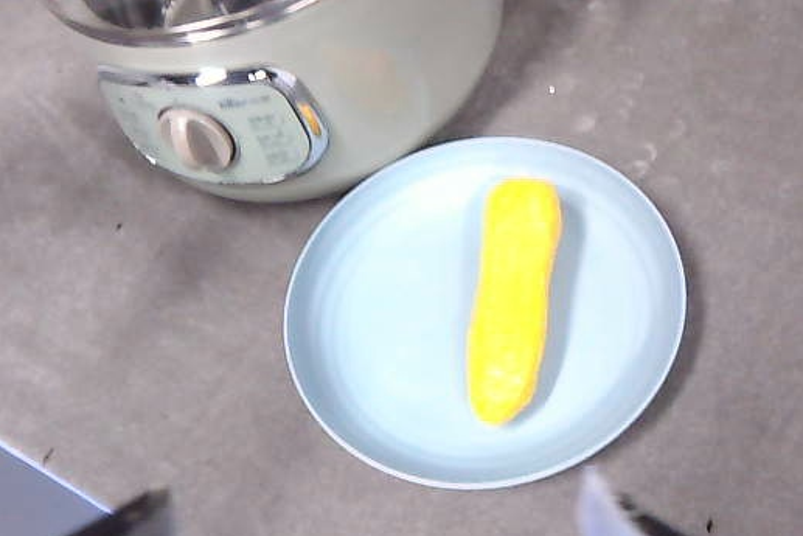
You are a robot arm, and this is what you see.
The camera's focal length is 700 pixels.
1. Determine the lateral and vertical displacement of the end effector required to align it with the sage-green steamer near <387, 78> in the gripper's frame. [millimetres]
It's 3 millimetres to the right and 81 millimetres up in the gripper's frame.
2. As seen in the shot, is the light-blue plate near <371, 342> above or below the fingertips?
In the shot, the light-blue plate near <371, 342> is above the fingertips.
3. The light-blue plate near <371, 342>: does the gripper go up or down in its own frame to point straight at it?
To aim directly at the light-blue plate near <371, 342>, the end effector must shift, in its own frame, down.
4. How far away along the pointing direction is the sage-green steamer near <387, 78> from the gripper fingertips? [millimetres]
Around 268 millimetres to go.
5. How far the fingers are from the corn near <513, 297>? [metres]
0.217 metres away.
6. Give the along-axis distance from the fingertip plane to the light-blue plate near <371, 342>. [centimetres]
24.2 centimetres.
